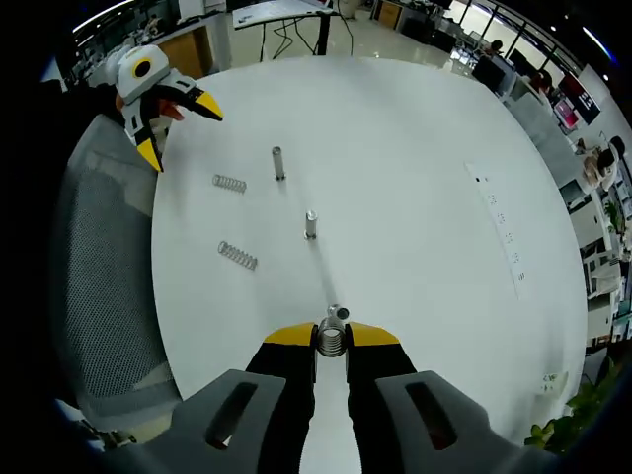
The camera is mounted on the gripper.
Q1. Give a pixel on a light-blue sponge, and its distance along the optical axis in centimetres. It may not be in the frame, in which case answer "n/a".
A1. n/a

Q2. Does the spot at [438, 213] lie beyond 16 centimetres of the camera?
A2. yes

Q3. How far off is the spot at [443, 179] from whoever took this picture in centimetres? Just the number.
A3. 31.4

Q4. In terms of distance to the camera, which is greater: the spot at [144, 228] or the slim spring near [333, 341]? It may not be in the frame, in which case answer "n/a".
A4. spot at [144, 228]

